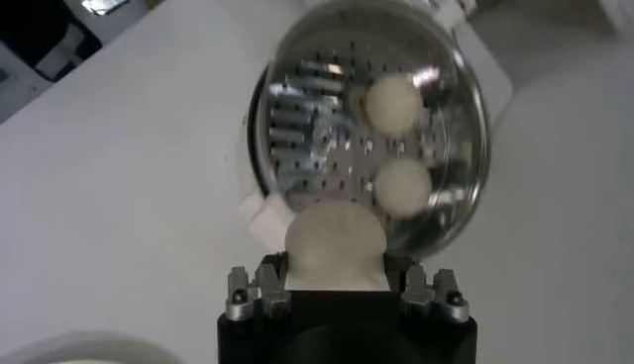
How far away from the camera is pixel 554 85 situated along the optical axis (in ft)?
2.061

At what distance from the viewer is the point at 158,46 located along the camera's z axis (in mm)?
478

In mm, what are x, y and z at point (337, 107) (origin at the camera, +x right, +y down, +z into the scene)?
(22, -101, 409)

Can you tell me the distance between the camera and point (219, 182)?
496mm

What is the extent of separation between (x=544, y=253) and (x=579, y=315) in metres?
0.162

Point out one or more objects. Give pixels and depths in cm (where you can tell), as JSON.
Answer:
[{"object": "steel basket", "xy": [298, 129], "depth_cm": 39.0}, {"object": "held baozi", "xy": [334, 245]}]

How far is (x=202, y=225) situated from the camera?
48.2 cm

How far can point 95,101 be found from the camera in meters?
0.441

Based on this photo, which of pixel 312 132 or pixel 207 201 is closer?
pixel 312 132

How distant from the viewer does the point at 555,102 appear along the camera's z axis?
62.2 cm

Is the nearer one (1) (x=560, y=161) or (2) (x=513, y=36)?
(1) (x=560, y=161)

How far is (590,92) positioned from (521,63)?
176mm

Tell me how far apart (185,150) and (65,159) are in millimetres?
147

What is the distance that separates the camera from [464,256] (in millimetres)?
588

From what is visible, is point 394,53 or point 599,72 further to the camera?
point 599,72

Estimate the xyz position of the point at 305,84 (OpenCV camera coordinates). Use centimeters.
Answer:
(-1.7, -12.5, 39.3)

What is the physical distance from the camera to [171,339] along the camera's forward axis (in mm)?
452

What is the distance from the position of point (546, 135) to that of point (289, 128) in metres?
0.529
